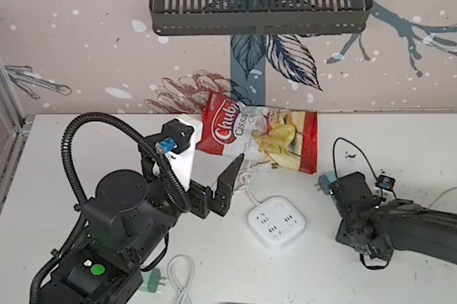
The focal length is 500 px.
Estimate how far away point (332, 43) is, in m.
1.137
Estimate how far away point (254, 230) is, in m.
1.002
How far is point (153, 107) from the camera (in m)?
1.269
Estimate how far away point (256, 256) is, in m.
0.990
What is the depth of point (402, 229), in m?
0.683
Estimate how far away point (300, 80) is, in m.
1.210
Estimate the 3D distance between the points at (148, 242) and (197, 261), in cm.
39.5
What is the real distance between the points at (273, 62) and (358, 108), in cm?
26.9
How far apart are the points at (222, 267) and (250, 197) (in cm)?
17.1
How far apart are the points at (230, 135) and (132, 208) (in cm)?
61.7
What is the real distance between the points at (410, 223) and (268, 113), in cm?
57.8
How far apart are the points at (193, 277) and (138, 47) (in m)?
0.536
